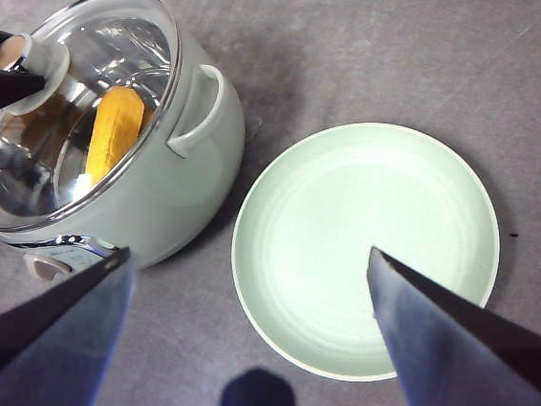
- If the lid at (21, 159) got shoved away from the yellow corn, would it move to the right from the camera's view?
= no
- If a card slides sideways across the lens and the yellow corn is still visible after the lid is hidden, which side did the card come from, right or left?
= left
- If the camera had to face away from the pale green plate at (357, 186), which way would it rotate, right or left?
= left
